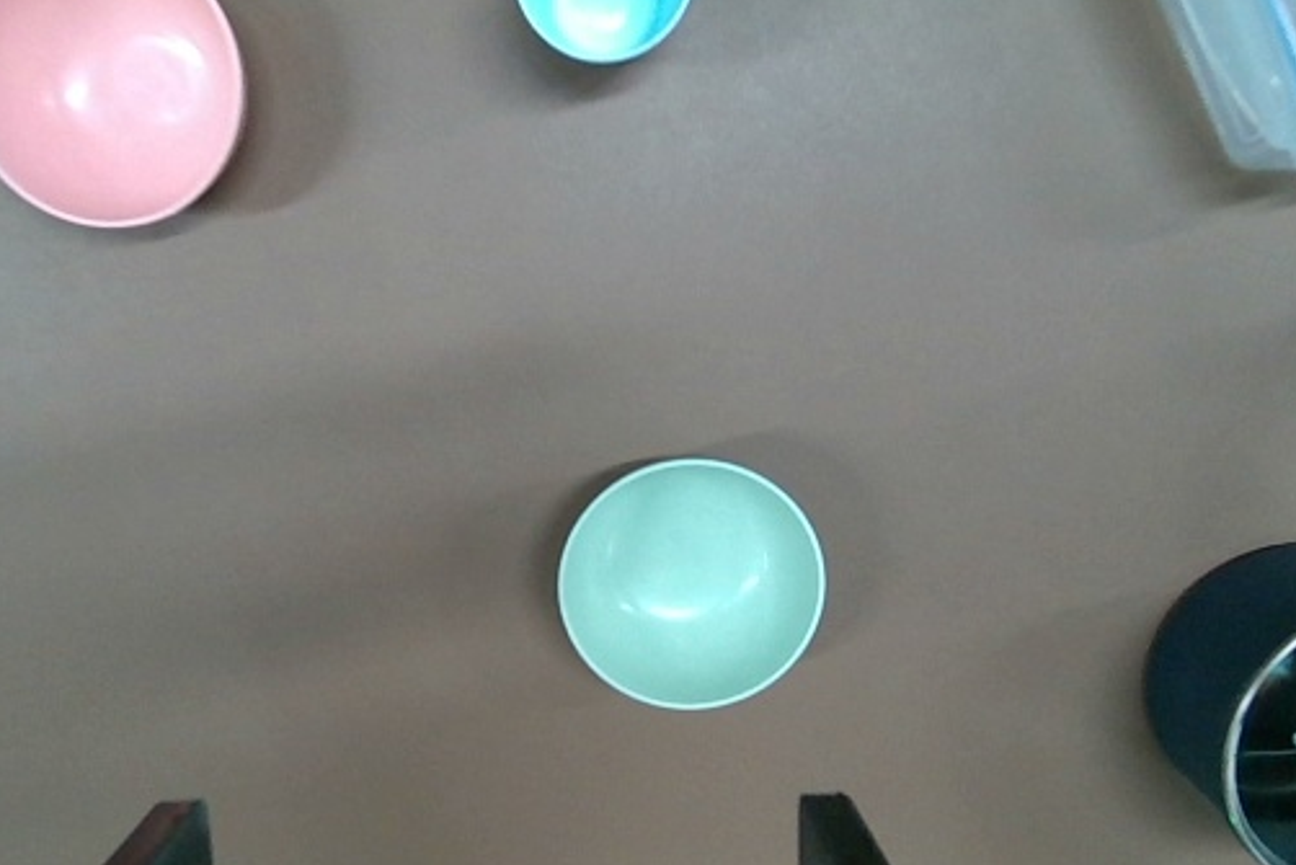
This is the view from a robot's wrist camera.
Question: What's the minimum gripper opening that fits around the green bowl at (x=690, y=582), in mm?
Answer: 135 millimeters

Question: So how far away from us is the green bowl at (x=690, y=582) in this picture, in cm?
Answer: 55.7 centimeters

